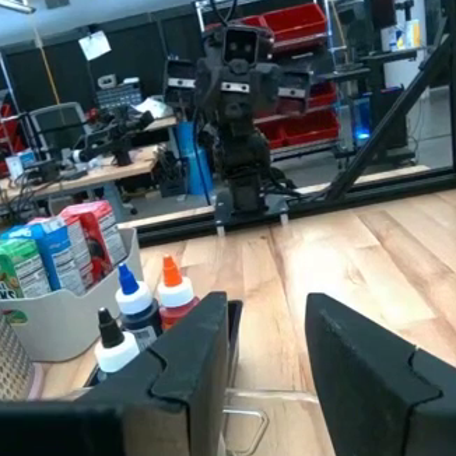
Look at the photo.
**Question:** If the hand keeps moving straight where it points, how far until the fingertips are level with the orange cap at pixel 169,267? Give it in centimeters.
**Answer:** 23.7

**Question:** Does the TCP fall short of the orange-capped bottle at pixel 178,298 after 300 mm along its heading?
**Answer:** nope

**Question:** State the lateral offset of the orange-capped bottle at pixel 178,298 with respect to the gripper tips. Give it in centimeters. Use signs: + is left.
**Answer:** 5.0

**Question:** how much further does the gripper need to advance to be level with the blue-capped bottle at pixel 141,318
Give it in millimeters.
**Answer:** 230

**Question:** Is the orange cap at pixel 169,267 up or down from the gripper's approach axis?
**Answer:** down

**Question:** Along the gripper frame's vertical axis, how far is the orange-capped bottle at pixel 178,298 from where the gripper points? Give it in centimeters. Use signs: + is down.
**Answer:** 11.3

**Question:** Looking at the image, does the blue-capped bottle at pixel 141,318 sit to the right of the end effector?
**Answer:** nope

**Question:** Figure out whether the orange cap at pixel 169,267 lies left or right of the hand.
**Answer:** left

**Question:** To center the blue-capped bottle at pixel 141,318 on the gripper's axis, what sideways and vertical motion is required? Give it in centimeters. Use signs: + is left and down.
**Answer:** [8.1, 13.3]

